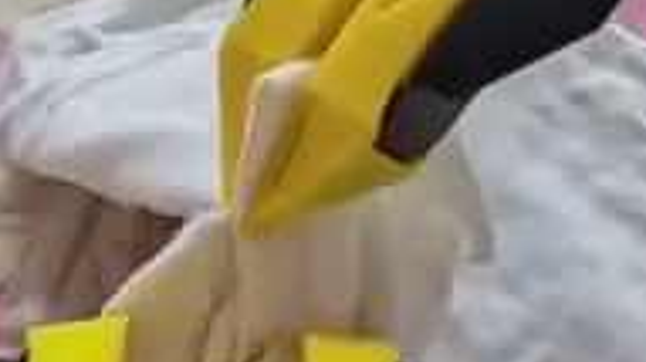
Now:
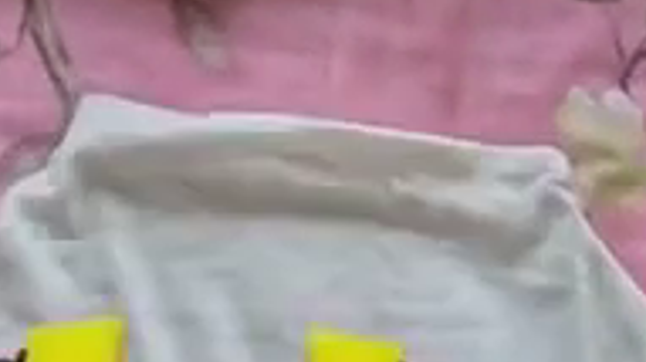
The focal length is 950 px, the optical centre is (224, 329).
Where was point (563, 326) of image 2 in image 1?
hidden
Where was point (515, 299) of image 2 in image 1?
hidden
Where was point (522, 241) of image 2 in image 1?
out of view
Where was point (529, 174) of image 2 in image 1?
out of view
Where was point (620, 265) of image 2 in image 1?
out of view
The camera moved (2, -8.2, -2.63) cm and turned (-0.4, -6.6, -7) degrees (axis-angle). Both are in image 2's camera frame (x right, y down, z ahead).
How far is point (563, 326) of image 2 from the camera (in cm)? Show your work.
Same point in image 1: hidden, so can't triangulate
Estimated depth ≈ 27.4 cm
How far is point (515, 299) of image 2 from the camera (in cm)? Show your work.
Same point in image 1: hidden, so can't triangulate
Estimated depth ≈ 27.6 cm
